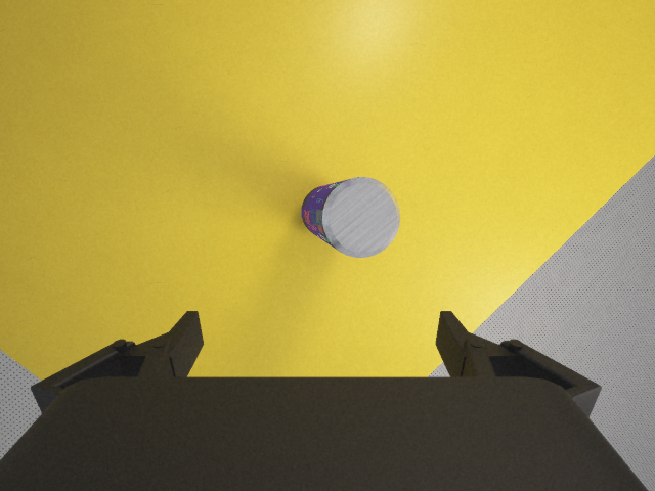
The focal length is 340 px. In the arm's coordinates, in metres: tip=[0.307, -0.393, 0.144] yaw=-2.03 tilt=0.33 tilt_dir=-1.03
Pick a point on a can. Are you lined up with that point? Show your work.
Can: pixel (353, 216)
Where the gripper would land: (288, 257)
Gap right in the image ≈ 0.032 m
Gap up in the image ≈ 0.048 m
Image right, in the arm's axes = (cos(yaw), sin(yaw)) = (cos(-2.03), sin(-2.03)) = (-0.443, -0.896)
Image up, in the arm's axes = (-sin(yaw), cos(yaw)) = (0.896, -0.443)
Move = gap right × image right + gap up × image up = 0.032 × (-0.443, -0.896) + 0.048 × (0.896, -0.443) = (0.029, -0.050) m
Target = tip + move = (0.307, -0.393) + (0.029, -0.050) = (0.336, -0.443) m
Length of the move = √(0.029² + (-0.050)²) = 0.058 m
Lined up (within 0.02 m)? 0.058 ≥ 0.02, so no
